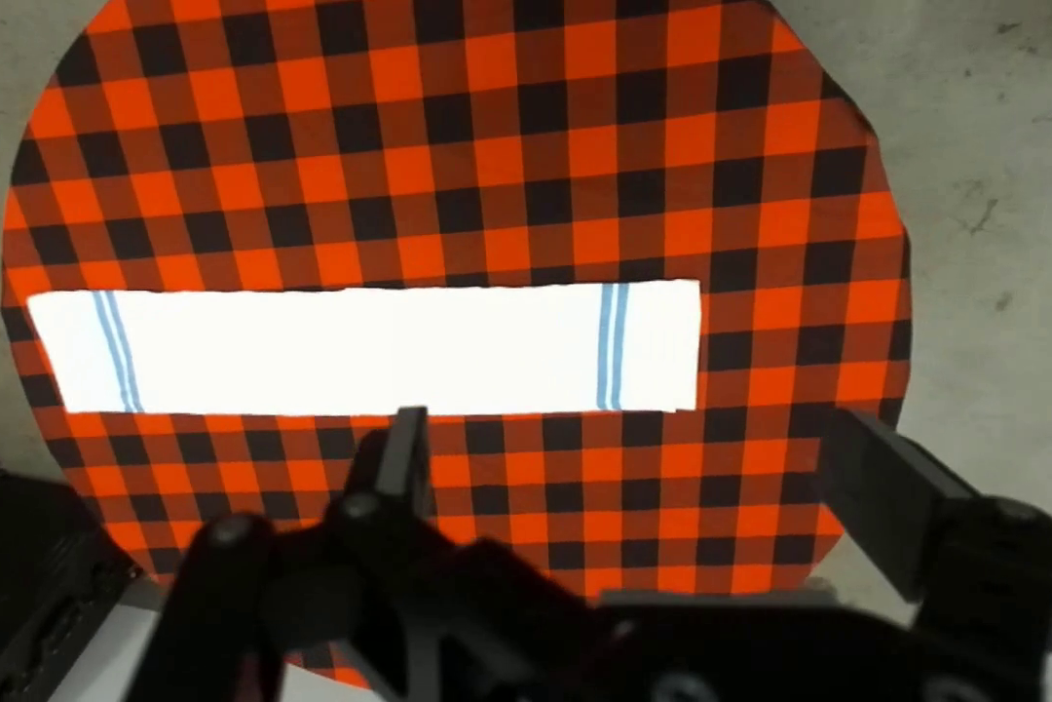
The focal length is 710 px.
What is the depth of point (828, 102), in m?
0.577
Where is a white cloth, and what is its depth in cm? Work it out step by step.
Pixel: (368, 352)
Edges: (49, 357), (698, 345)
Size in pixels = √((698 - 49)² + (357 - 345)²) = 649 px
Real size ≈ 67.0 cm
Distance = focal length × real size / size in pixels = 710 × 67.0 / 649 = 73.3 cm
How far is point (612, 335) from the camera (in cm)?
68.7
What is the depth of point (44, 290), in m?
0.723
